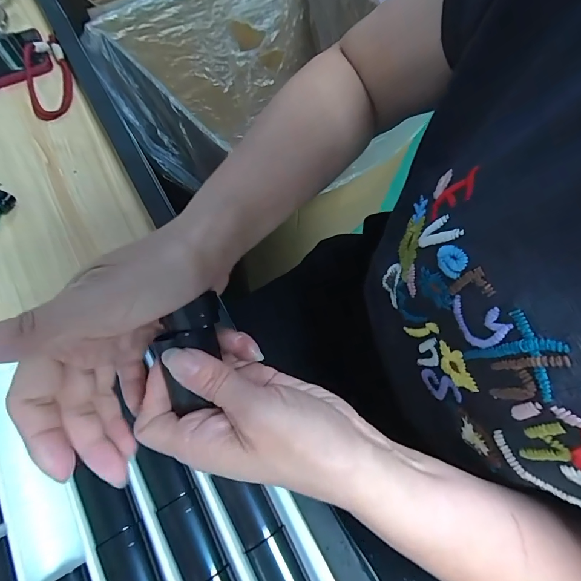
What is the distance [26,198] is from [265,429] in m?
0.40

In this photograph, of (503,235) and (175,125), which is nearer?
(503,235)

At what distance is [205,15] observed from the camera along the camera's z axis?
2.159 ft

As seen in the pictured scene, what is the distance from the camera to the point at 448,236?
0.711ft

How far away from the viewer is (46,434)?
178mm

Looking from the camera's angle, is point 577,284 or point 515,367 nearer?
point 577,284

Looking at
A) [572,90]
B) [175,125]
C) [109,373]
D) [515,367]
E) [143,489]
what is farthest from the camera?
[175,125]

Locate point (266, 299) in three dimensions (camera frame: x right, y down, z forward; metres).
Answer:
(-0.035, 0.014, 0.514)

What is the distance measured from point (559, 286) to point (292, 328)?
38.2 cm

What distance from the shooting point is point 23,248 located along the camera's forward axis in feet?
1.23

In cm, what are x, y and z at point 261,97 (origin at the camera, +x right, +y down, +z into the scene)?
(-6.5, -42.7, 78.6)

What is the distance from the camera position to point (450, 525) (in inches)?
7.29

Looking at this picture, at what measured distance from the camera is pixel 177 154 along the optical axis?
574mm

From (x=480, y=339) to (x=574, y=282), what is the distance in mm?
57

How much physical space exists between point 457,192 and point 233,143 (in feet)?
2.41

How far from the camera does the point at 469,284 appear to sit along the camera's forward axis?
20.6 centimetres

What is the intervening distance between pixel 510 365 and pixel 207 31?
766 mm

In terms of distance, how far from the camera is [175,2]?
624 mm

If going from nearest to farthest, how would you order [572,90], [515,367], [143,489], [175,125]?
[572,90]
[515,367]
[143,489]
[175,125]

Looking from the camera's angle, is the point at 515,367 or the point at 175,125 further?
the point at 175,125

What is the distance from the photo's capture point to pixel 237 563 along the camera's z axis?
26.2 cm

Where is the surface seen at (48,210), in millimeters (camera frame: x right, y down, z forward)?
(-265, -88, 390)

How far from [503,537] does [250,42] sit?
2.788 ft
